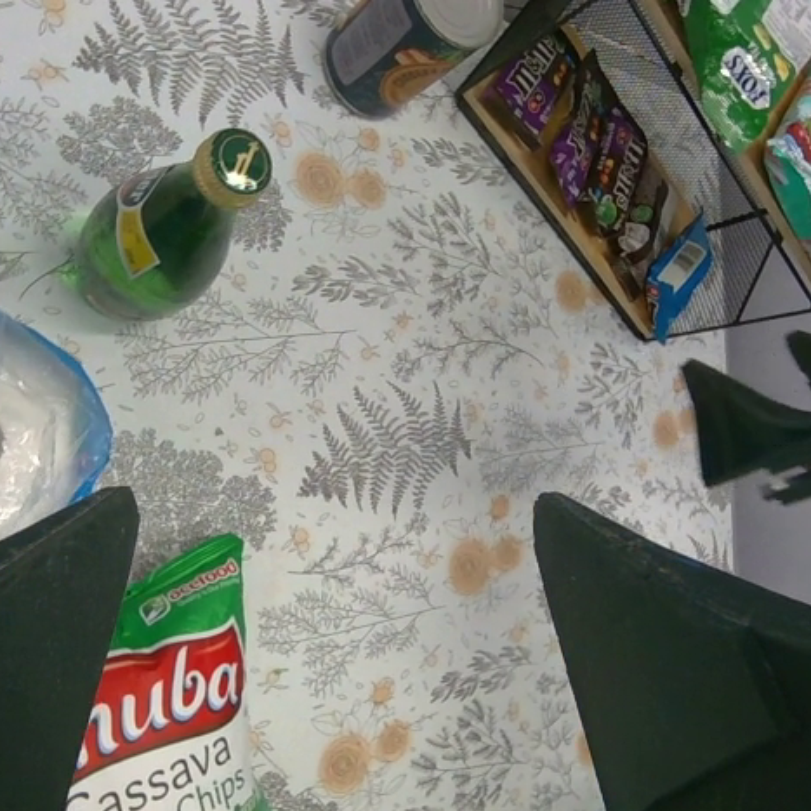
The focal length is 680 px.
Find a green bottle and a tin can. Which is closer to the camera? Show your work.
Green bottle: at (153, 242), depth ≈ 29.9 cm
Tin can: at (393, 47), depth ≈ 43.2 cm
Comparison: 29.9 < 43.2
Answer: green bottle
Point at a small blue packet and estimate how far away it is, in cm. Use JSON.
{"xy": [683, 268], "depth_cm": 62.4}
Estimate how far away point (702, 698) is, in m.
0.082
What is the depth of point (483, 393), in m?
0.554
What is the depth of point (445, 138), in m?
0.546
